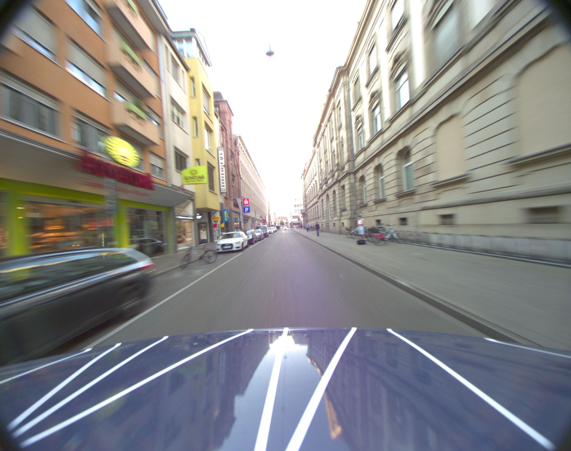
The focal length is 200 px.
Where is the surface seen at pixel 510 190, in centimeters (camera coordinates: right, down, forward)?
(743, -124, 664)

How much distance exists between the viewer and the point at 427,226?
1026 centimetres

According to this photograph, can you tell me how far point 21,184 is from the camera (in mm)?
5918

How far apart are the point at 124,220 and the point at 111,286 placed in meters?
8.09

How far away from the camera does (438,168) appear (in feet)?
32.0

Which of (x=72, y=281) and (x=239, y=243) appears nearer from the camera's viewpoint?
(x=72, y=281)

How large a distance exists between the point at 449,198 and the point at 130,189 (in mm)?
14375

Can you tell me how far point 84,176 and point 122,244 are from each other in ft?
14.6

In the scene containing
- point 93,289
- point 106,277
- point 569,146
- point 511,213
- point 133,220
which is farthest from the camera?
point 133,220

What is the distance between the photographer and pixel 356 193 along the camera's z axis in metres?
20.7

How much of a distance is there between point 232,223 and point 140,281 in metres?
24.9

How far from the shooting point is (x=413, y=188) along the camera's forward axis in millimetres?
13091

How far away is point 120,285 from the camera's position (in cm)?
374

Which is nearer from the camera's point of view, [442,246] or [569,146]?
[569,146]

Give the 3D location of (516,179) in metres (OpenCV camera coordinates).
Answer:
(7.41, -1.55, 6.45)

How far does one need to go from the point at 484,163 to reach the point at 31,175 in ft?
48.0

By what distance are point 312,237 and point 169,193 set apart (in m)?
15.9

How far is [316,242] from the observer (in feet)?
59.2

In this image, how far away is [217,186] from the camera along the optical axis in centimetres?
2073

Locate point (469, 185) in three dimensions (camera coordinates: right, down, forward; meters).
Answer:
(7.41, -1.70, 8.11)

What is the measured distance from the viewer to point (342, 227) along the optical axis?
23.5 m

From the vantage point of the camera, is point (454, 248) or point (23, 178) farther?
point (454, 248)

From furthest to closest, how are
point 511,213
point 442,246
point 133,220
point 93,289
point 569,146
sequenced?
1. point 133,220
2. point 442,246
3. point 511,213
4. point 569,146
5. point 93,289
